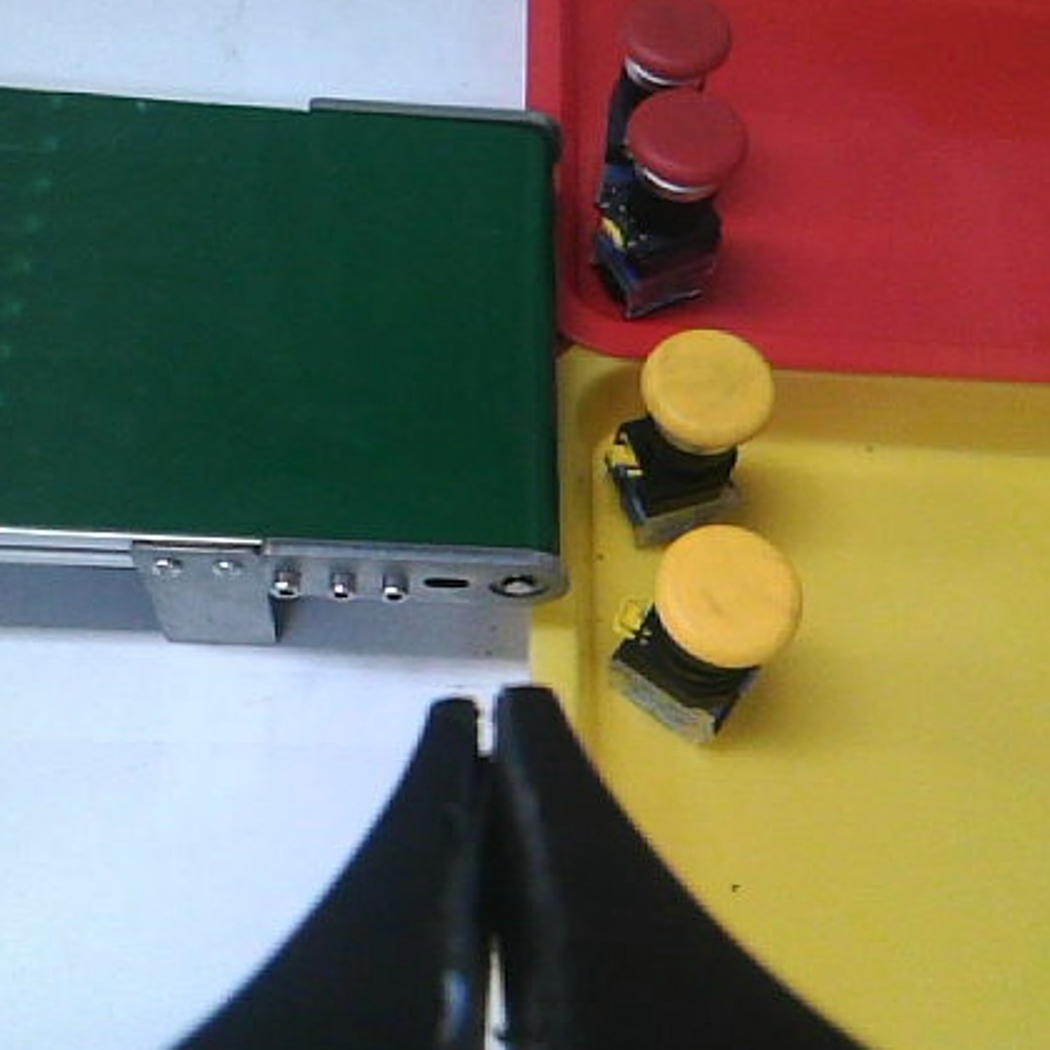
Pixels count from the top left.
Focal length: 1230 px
### If the photo is rotated 90 degrees clockwise, which ends up farther right: the red button at (x=673, y=31) or the yellow button at (x=728, y=596)?
(A) the yellow button (B) the red button
(B)

### To shove the red tray at (x=1011, y=96) toward the middle of the image, which side of it do you press on, right or left?
(A) left (B) right
(B)

